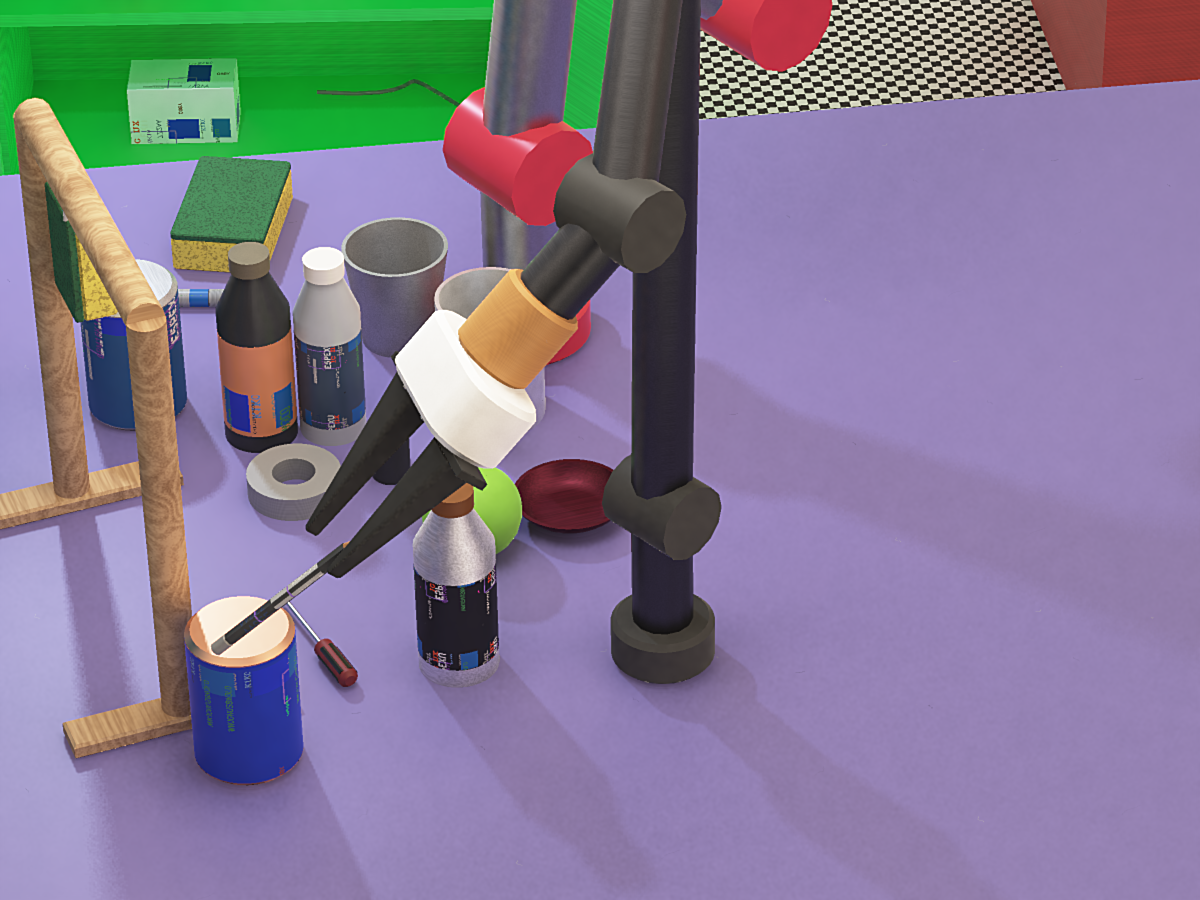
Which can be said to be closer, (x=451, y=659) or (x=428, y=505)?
(x=428, y=505)

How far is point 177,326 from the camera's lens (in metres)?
3.345

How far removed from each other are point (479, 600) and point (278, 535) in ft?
0.783

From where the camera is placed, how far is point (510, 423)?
2.758 m

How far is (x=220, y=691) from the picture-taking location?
299.2 centimetres

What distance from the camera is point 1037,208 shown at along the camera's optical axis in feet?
11.802

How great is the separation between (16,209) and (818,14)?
2.354 feet

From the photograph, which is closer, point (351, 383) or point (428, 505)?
point (428, 505)

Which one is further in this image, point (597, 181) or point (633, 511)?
point (633, 511)

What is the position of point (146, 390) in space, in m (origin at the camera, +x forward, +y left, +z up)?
(2.921, 0.293, 0.038)

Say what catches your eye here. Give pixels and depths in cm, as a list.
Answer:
- bottle (456, 594): 307.5 cm

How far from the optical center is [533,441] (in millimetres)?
3354

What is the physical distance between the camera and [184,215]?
3545 mm

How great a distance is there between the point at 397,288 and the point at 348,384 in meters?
0.105

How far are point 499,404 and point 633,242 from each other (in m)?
0.128

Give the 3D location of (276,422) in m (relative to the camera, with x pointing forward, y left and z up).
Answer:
(3.335, 0.239, 0.020)

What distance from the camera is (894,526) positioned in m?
3.264

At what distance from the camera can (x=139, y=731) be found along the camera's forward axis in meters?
3.074
